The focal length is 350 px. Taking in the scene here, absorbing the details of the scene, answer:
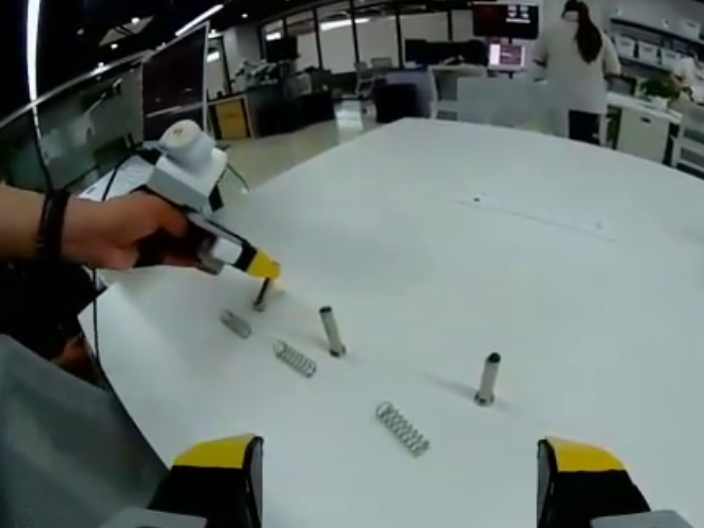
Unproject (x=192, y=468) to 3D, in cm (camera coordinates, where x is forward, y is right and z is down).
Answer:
(7.7, -4.6, 5.5)

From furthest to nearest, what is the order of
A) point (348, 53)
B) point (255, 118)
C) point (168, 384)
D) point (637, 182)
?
1. point (348, 53)
2. point (255, 118)
3. point (637, 182)
4. point (168, 384)

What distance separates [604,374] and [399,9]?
6.274 m

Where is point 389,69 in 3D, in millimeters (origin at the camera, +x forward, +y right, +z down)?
(4692, 491, -2978)

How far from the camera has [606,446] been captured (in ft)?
0.650

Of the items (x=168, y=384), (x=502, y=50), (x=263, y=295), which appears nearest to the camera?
(x=168, y=384)

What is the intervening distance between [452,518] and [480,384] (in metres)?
0.126

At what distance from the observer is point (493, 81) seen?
114.8cm

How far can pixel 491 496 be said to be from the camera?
197 millimetres

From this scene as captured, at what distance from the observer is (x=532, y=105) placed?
112.9cm

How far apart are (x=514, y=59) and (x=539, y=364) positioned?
342.4cm

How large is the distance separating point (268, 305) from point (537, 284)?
33.1 centimetres

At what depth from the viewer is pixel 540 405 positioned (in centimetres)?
24.8

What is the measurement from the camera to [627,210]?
0.500m

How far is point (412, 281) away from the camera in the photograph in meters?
0.417

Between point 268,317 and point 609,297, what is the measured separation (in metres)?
0.417

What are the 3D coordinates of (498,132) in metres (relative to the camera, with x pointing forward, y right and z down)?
(0.966, 0.444, -0.424)

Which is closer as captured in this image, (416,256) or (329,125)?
(416,256)

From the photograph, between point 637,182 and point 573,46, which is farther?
point 573,46

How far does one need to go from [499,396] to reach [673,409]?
18.5 centimetres

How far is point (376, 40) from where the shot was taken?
16.439 feet

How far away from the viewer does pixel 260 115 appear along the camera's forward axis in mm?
4812

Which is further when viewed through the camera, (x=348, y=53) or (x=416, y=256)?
(x=348, y=53)
